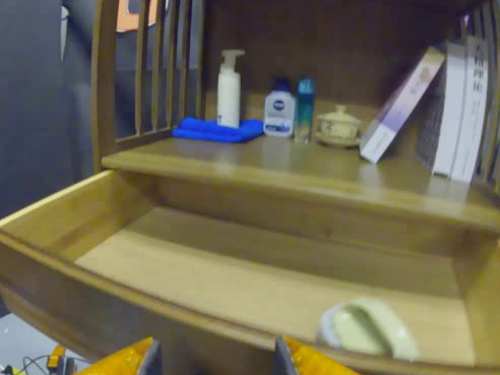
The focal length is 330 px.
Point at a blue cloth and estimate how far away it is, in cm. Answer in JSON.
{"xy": [216, 131], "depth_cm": 57.0}
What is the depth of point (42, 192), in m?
1.091
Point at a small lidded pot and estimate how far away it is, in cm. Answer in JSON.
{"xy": [338, 126], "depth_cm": 54.3}
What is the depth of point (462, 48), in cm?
33.5
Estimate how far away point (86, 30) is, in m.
0.945
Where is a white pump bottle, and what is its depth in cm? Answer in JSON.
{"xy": [230, 88], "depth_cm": 58.3}
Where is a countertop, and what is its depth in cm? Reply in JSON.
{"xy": [321, 174], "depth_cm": 40.4}
